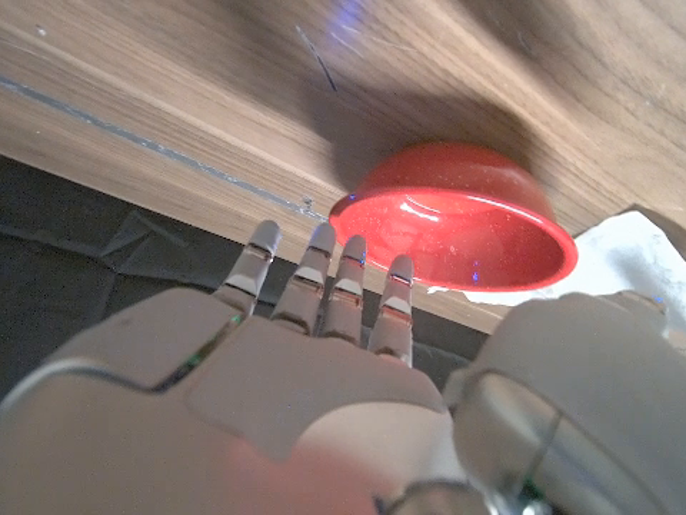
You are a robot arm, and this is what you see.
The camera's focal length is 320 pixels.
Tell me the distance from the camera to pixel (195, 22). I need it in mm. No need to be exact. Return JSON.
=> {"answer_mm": 173}
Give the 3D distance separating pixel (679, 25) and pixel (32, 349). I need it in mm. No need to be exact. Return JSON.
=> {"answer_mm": 697}
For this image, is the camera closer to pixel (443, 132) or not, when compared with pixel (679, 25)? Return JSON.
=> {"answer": false}
